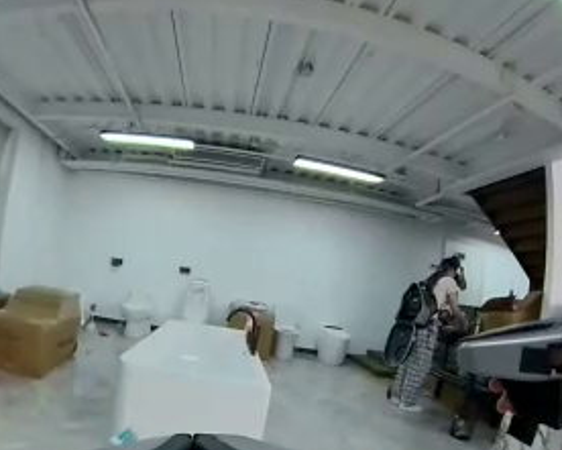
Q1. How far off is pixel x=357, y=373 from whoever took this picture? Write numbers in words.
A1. Three hundred ninety centimetres.

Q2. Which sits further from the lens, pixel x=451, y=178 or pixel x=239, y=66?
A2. Pixel x=451, y=178.

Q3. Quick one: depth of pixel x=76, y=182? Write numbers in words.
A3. Four hundred fifteen centimetres.

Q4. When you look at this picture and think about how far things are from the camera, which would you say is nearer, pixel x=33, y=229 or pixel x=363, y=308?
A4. Pixel x=33, y=229.

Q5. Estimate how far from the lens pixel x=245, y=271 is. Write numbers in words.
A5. Four hundred sixty centimetres.

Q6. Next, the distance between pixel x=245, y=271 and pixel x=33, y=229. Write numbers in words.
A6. Three hundred thirteen centimetres.

